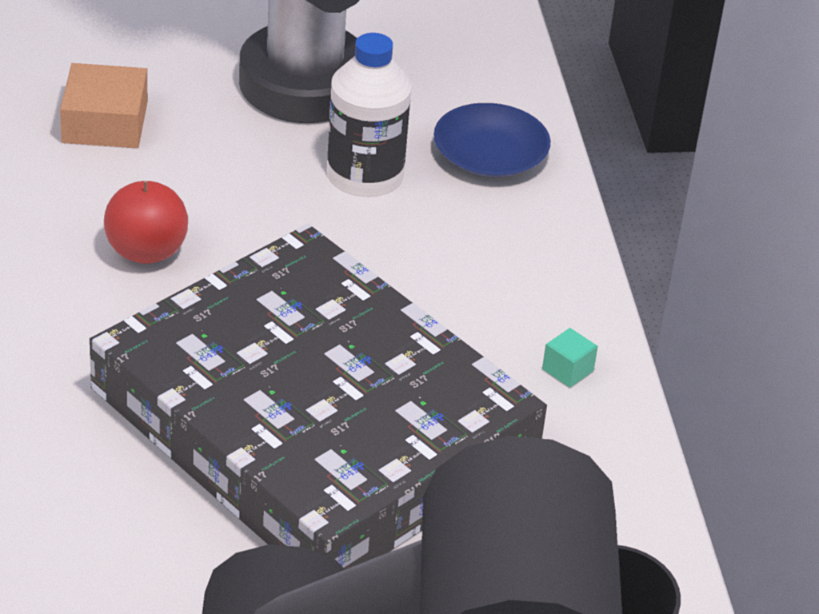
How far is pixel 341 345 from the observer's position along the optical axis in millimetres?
1613

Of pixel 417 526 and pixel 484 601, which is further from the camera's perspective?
pixel 417 526

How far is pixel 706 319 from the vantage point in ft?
8.182

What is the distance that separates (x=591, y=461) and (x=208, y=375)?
19.96 inches

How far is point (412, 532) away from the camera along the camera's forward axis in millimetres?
1543

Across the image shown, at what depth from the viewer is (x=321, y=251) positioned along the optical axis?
1691 mm

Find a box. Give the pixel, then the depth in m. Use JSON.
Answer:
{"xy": [104, 105], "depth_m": 1.836}

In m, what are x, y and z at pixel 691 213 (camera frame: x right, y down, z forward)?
(0.324, -0.108, 2.538)

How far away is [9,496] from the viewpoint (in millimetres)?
1550

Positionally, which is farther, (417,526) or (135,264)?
(135,264)

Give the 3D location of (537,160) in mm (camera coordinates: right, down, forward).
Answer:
(107, -124, 1858)

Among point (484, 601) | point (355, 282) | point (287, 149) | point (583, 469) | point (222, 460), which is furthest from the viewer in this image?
point (287, 149)

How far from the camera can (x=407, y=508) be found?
1.519 meters

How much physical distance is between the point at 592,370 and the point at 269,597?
0.415 metres

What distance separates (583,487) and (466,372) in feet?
1.608

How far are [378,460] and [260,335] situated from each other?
15.0 cm

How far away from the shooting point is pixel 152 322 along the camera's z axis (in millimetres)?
1618

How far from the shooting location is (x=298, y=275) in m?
1.668
